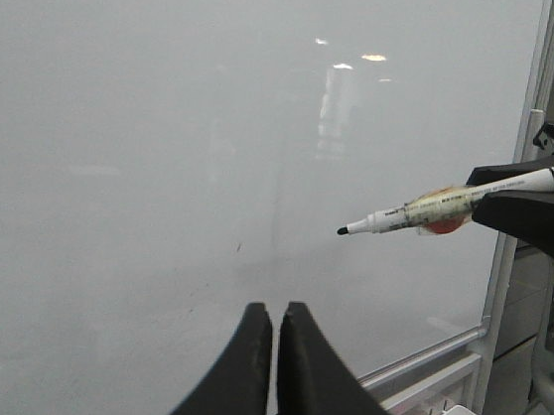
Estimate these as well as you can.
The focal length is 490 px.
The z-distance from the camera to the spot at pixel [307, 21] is 36 cm.
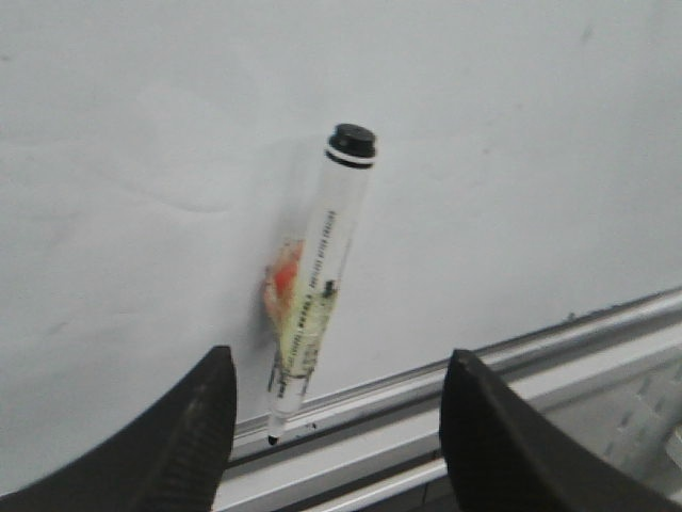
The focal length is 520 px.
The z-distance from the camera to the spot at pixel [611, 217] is 27 cm.
